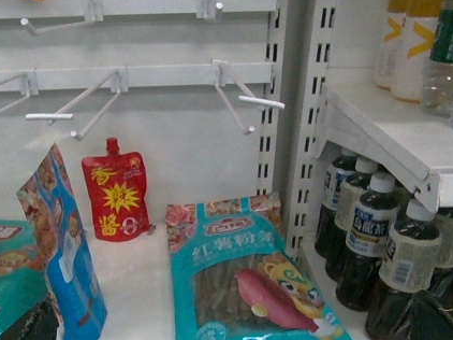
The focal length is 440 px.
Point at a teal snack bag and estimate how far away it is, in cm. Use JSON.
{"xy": [254, 322], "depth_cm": 50.2}
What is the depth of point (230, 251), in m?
0.627
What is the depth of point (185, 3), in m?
0.587
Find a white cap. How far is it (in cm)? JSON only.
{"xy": [414, 211], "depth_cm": 51.2}
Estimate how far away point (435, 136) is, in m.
0.457
